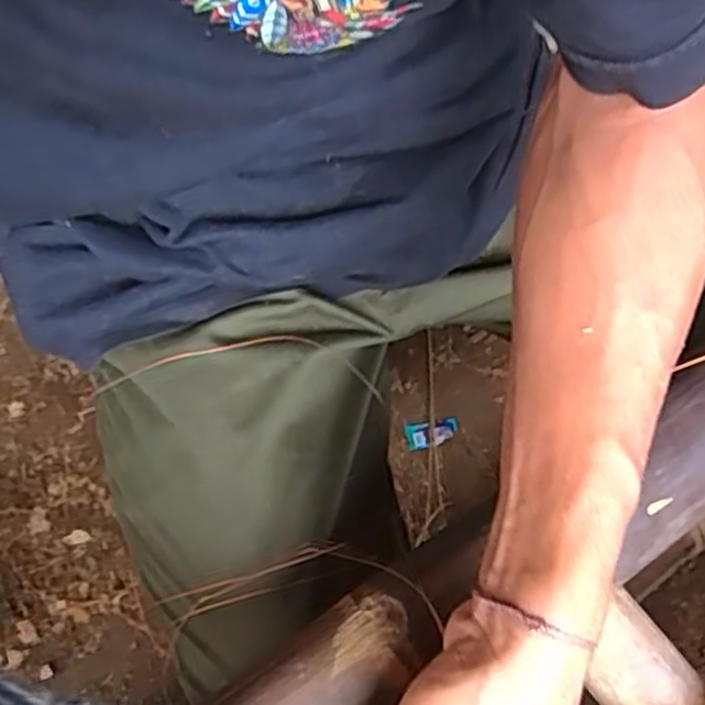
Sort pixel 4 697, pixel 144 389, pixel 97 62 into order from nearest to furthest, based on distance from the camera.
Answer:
pixel 4 697 < pixel 97 62 < pixel 144 389

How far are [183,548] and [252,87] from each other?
0.223 meters

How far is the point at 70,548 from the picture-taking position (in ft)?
2.345

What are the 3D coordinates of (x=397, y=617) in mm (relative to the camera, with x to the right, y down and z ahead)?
(18, 109, 324)

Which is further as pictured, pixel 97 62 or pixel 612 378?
pixel 97 62

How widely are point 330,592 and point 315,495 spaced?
5.6 cm

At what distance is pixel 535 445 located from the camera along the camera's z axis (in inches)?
10.88

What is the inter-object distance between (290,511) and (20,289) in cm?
19.2

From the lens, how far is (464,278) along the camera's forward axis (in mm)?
489

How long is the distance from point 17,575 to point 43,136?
473 mm

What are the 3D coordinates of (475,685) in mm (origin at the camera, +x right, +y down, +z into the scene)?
(38, 104, 243)

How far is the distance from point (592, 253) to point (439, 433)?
0.468 meters

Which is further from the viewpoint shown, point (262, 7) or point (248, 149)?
point (248, 149)

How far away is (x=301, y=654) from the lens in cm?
32.3

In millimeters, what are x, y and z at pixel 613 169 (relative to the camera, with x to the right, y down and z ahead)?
(91, -64, 283)

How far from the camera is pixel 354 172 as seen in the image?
1.515ft

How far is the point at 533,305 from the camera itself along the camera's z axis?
0.298 m

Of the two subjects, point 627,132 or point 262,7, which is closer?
point 627,132

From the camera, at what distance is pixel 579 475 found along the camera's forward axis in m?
0.258

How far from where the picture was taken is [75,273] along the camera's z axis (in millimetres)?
447

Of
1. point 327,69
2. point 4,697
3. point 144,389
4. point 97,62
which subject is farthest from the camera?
point 144,389

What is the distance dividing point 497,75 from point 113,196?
0.224 metres

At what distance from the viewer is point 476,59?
1.501ft
